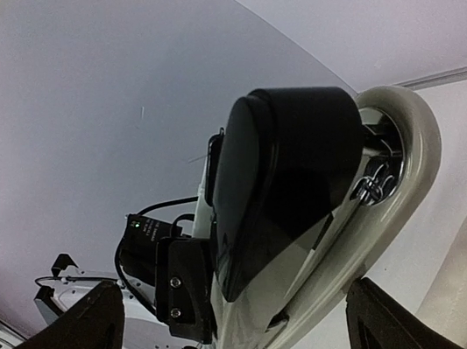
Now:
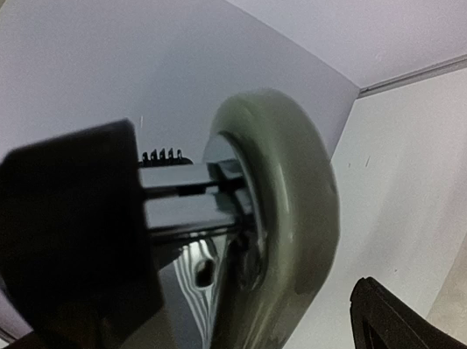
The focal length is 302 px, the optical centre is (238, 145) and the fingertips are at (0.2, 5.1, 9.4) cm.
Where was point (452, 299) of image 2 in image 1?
[442, 293]
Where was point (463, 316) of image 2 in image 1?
[452, 308]
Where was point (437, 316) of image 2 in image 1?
[428, 308]
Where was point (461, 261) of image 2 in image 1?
[452, 258]
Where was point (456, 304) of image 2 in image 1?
[445, 298]
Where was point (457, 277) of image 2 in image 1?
[448, 272]
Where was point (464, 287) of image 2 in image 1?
[454, 281]
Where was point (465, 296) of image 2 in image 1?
[455, 289]
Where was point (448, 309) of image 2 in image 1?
[438, 302]
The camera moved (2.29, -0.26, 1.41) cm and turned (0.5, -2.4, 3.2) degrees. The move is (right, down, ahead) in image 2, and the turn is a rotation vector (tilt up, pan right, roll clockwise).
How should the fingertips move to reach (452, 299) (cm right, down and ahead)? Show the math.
Match in image 1: (442, 293)
Lens distortion: too large to triangulate
Depth ≈ 17.3 cm
Right of the camera ≈ 16.7 cm
Down from the camera ≈ 12.0 cm
Offset = (right, down, depth) - fingertips = (16.7, 12.0, 17.3) - (0.2, 5.1, 9.4) = (16.5, 6.9, 7.9) cm
Between the fingers? no
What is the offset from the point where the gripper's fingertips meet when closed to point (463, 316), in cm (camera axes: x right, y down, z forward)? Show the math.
Match in image 1: (452, 308)
Lens distortion: too large to triangulate
Depth ≈ 15.4 cm
Right of the camera ≈ 16.5 cm
Down from the camera ≈ 12.5 cm
Offset = (right, down, depth) - fingertips = (16.5, 12.5, 15.4) - (0.2, 5.1, 9.4) = (16.3, 7.4, 6.0) cm
Between the fingers? no
